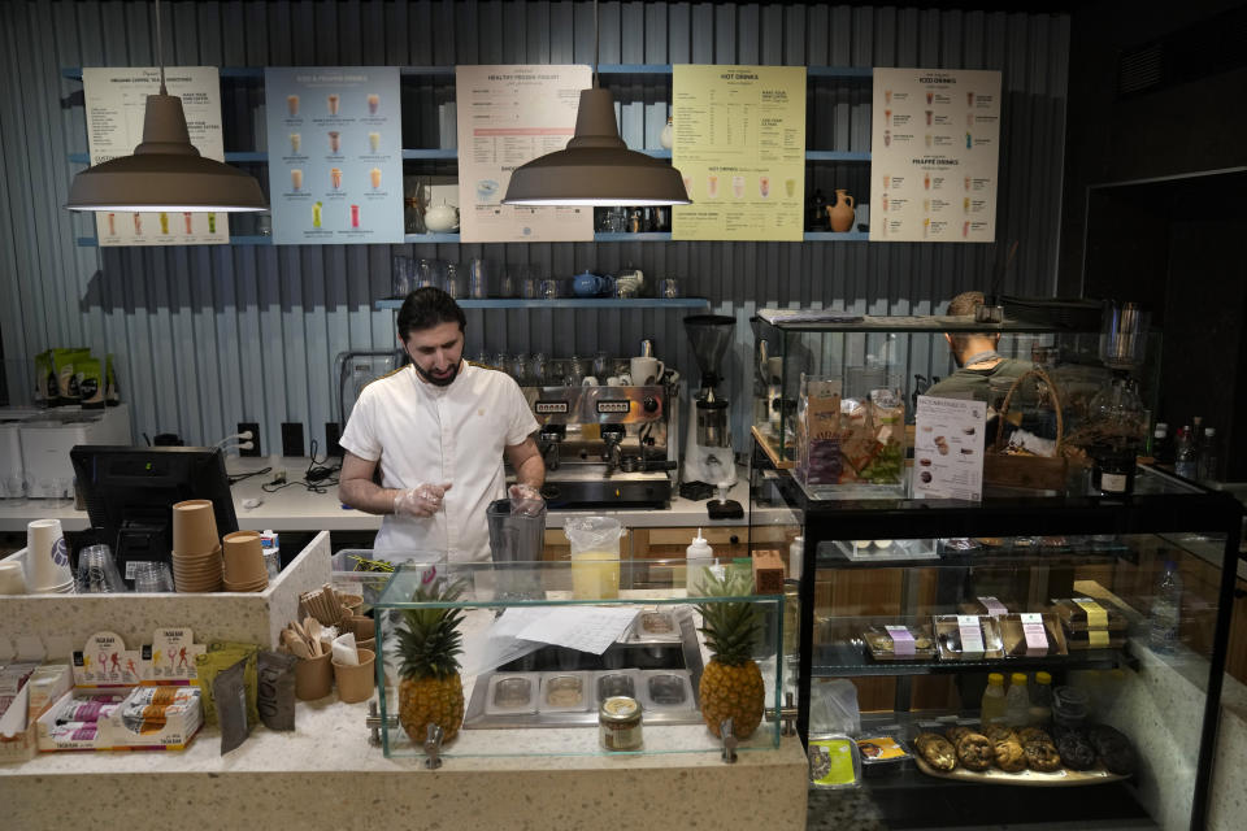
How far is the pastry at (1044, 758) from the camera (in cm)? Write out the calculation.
Endpoints: (1024, 756), (1060, 756)
Actual size ≈ 8.3 cm
Size in pixels = 1060 − 1024 = 36 px
Focal length ≈ 970 px
Depth = focal length × actual size ÷ size in pixels = 970 × 8.3 ÷ 36 = 223.6 cm
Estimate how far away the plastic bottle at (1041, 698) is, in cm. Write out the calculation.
Endpoints: (1041, 671), (1041, 726)
Actual size ≈ 13.2 cm
Size in pixels = 726 − 671 = 55 px
Depth = focal length × actual size ÷ size in pixels = 970 × 13.2 ÷ 55 = 232.8 cm
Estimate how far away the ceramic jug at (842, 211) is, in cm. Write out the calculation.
Endpoints: (841, 189), (841, 233)
Actual size ≈ 19.1 cm
Size in pixels = 233 − 189 = 44 px
Depth = focal length × actual size ÷ size in pixels = 970 × 19.1 ÷ 44 = 421.1 cm
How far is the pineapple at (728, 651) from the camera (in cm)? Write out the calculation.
Endpoints: (734, 563), (734, 739)
Actual size ≈ 33.6 cm
Size in pixels = 739 − 563 = 176 px
Depth = focal length × actual size ÷ size in pixels = 970 × 33.6 ÷ 176 = 185.2 cm
